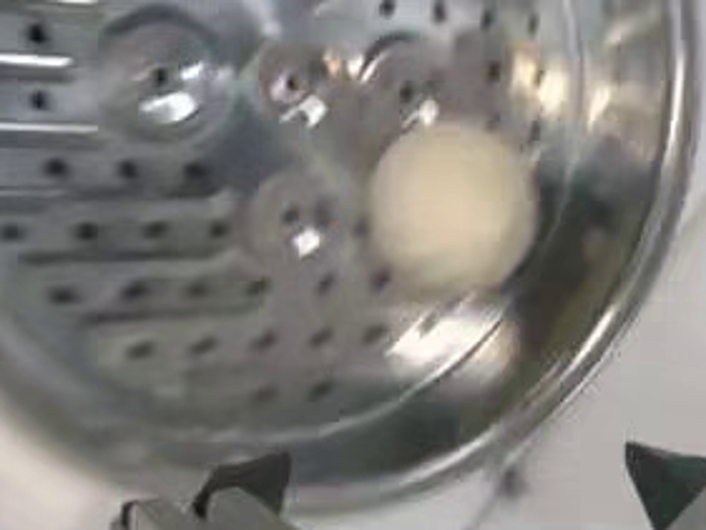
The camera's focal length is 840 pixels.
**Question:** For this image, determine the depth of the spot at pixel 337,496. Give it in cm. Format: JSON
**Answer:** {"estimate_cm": 28.9}

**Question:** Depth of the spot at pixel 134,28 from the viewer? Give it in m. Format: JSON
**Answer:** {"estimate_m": 0.312}

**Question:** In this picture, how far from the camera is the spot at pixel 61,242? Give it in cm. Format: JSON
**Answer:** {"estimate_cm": 31.1}

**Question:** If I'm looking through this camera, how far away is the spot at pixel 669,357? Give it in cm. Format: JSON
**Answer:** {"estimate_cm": 53.4}

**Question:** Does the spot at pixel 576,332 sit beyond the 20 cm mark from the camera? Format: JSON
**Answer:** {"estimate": true}

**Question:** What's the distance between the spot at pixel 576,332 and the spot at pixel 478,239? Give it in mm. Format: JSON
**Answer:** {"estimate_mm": 52}

